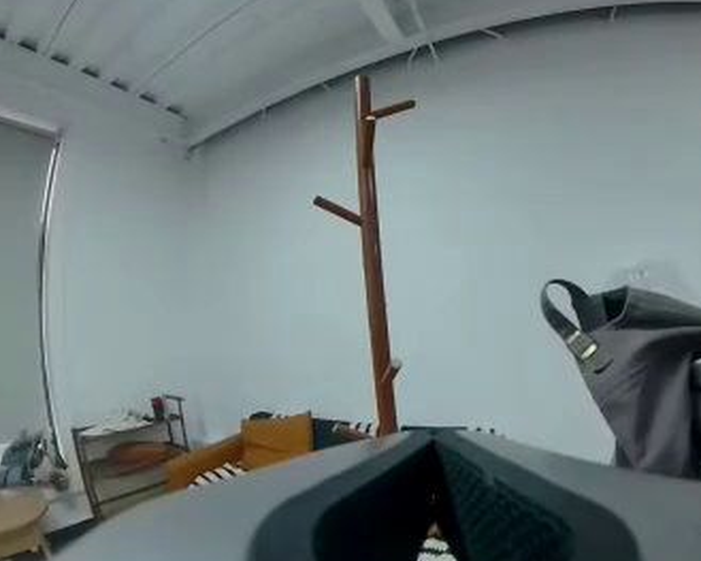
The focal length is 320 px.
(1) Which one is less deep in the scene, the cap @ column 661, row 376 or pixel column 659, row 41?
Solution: The cap @ column 661, row 376
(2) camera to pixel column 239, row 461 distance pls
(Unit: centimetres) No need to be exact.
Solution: Approximately 190 cm
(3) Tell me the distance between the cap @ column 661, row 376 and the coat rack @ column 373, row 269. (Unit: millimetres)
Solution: Approximately 452 mm
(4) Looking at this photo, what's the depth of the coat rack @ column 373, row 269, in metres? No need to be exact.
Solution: Approximately 0.56 m
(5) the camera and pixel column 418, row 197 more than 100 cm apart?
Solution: Yes
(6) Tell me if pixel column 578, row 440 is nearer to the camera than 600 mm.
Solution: No
